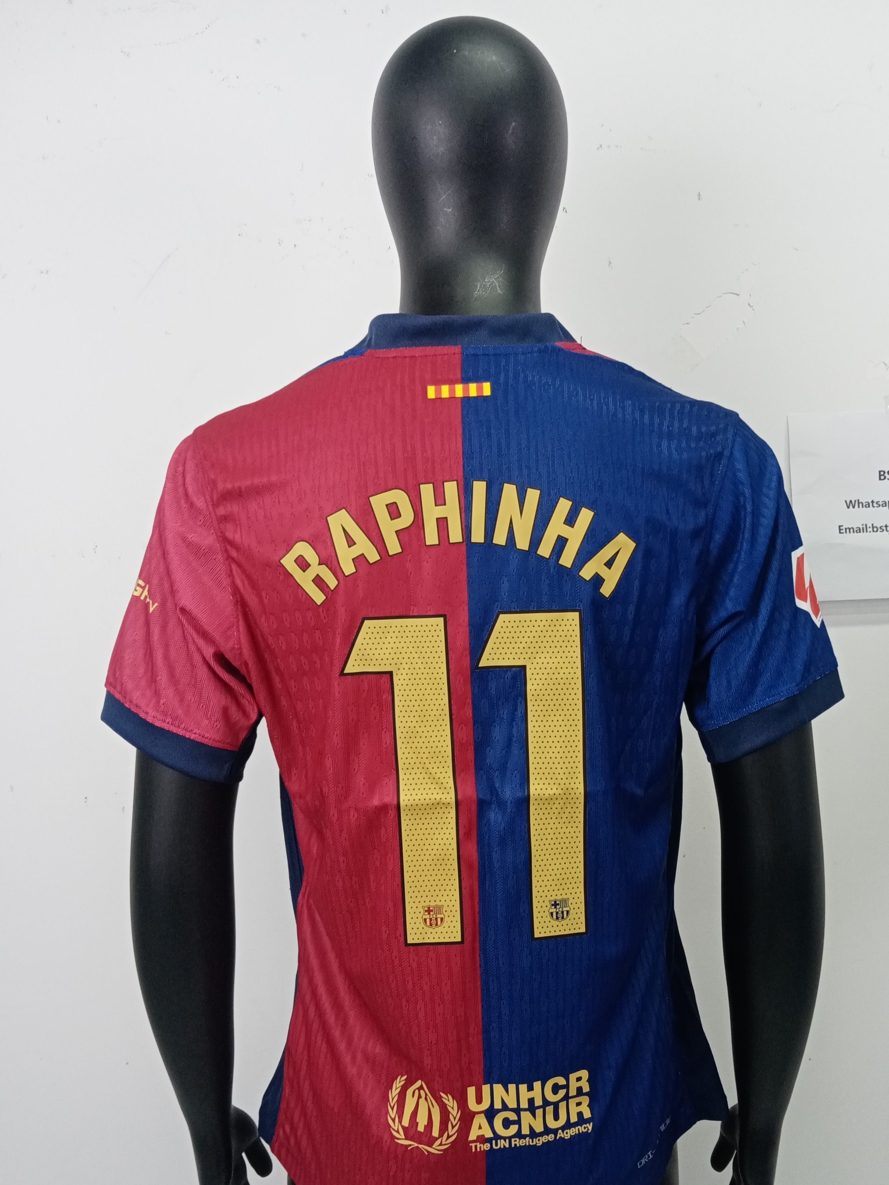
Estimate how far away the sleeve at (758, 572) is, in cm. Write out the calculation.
Opposite edges: (738, 418), (822, 712)
True size ≈ 25.6 cm
Size in the image = √((822 − 738)² + (712 − 418)²) = 306 px
Focal length ≈ 1120 px
Distance = focal length × true size ÷ size in the image = 1120 × 25.6 ÷ 306 = 93.7 cm
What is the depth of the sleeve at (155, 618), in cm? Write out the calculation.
Opposite edges: (187, 442), (123, 737)
True size ≈ 25.4 cm
Size in the image = √((187 − 123)² + (737 − 442)²) = 302 px
Distance = focal length × true size ÷ size in the image = 1120 × 25.4 ÷ 302 = 94.2 cm
